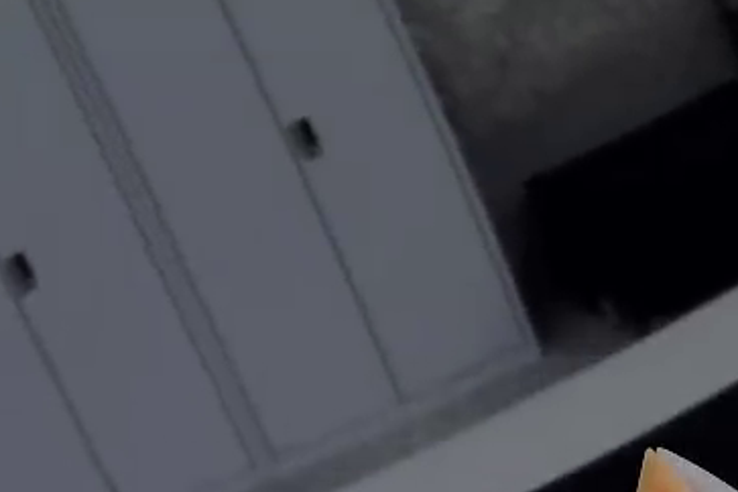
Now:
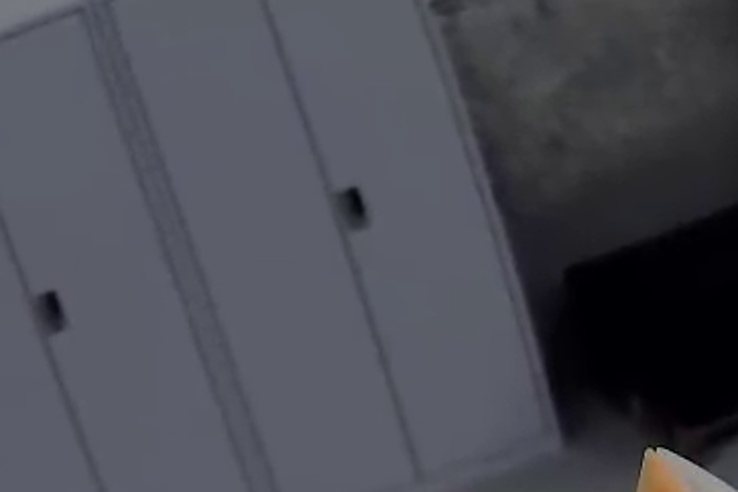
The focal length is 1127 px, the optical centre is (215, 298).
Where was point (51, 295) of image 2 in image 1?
[20, 257]
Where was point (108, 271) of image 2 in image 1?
[73, 227]
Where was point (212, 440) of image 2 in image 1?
[192, 382]
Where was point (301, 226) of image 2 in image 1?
[257, 162]
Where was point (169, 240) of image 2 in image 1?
[129, 190]
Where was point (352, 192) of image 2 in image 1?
[303, 123]
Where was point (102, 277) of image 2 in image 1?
[67, 233]
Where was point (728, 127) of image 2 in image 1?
[673, 28]
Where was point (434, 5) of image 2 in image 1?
out of view
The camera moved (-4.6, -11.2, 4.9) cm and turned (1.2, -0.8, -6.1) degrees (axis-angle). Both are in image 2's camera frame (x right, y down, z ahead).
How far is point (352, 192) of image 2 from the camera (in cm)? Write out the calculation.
Match in image 1: (303, 123)
Lens distortion: small
Without the rotation = (303, 123) rotated by (-1.2, 0.8, 6.1) degrees = (335, 158)
Disparity in y = 158 - 192 = -34 px
Pixels from centre = 158 - 298 = -140 px
Depth = (focal length × move down - pixels from centre × move ahead) / disparity = (1127 × (-11.2) - (-140) × 4.9) / (-34) = (-12622.4 - (-686)) / (-34) = -11936.4 / (-34) = 351.1 cm
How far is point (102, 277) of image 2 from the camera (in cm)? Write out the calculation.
Match in image 1: (67, 233)
Lens distortion: small
Without the rotation = (67, 233) rotated by (-1.2, 0.8, 6.1) degrees = (90, 242)
Disparity in y = 242 - 277 = -35 px
Pixels from centre = 242 - 298 = -56 px
Depth = (focal length × move down - pixels from centre × move ahead) / disparity = (1127 × (-11.2) - (-56) × 4.9) / (-35) = (-12622.4 - (-274.4)) / (-35) = -12348 / (-35) = 352.8 cm
